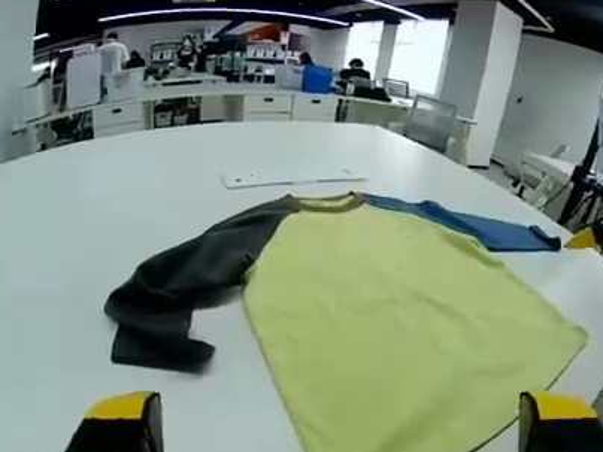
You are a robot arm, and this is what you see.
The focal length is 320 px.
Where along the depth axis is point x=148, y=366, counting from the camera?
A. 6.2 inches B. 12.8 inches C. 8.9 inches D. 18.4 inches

C.

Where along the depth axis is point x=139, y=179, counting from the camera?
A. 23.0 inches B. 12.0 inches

A.

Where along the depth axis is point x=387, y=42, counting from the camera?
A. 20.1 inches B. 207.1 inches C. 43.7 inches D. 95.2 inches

B.

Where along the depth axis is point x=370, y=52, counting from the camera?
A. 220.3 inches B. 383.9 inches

A.

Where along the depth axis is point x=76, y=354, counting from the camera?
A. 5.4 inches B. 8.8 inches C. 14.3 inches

B.

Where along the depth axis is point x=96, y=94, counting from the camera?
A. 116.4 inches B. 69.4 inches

B.

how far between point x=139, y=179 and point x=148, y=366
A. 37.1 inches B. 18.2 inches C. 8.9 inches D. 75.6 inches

B.

